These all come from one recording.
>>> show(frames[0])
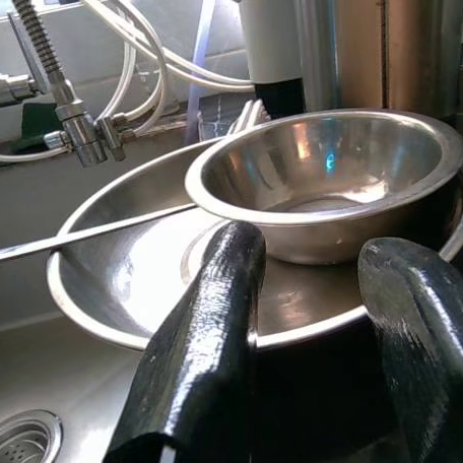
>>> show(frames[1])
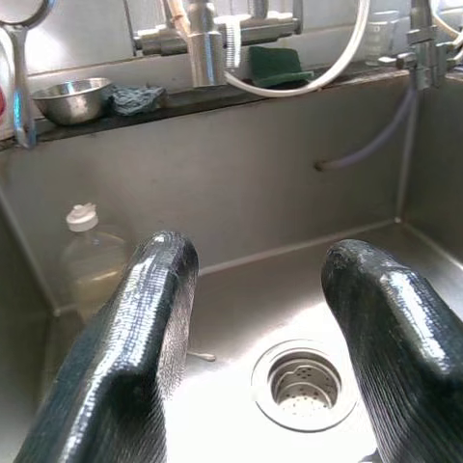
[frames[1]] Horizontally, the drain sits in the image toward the right.
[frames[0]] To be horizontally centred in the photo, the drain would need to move right.
